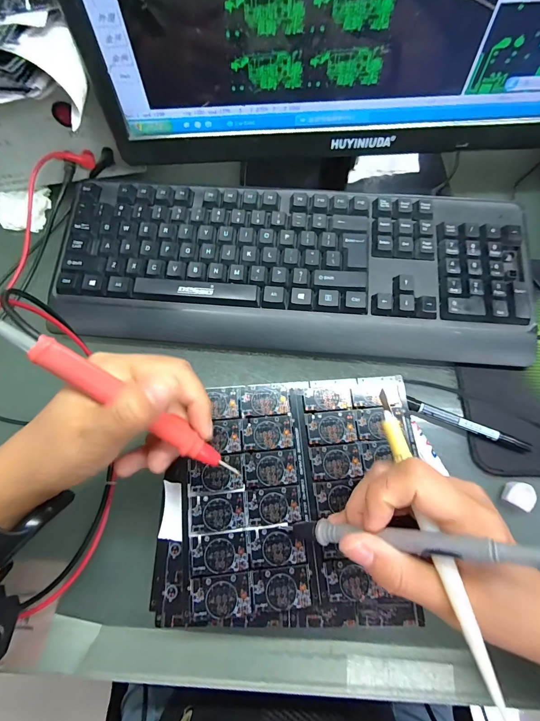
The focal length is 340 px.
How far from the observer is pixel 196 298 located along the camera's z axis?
304 mm

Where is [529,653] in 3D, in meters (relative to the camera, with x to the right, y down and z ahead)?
(0.127, 0.143, 0.165)

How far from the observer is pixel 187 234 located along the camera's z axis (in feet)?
1.051

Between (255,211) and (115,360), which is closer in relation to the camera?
(115,360)

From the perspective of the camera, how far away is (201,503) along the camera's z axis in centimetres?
22.4

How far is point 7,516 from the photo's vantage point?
0.603ft

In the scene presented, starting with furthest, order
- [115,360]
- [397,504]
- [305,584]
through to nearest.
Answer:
[305,584] > [115,360] > [397,504]

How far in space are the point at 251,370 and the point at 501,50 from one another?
313mm

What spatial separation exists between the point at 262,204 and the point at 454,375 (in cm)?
24.1

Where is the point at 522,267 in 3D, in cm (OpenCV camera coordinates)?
(23.2, -8.6, 31.1)

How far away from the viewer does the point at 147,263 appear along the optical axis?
31.3 cm

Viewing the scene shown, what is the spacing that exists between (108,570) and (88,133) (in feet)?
1.302

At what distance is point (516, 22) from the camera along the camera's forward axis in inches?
9.45

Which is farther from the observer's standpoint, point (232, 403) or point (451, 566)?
point (232, 403)

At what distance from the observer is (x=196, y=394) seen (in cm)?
19.2

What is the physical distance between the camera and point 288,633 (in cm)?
24.3

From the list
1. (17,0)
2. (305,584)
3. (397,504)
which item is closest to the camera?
(397,504)

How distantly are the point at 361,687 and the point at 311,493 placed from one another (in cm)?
13.9

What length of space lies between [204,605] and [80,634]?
0.115 metres

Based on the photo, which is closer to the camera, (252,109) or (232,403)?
(232,403)

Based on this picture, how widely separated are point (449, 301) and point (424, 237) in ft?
0.214

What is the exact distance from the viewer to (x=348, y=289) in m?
0.300

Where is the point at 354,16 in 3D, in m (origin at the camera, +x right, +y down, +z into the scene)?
(0.059, -0.241, 0.235)
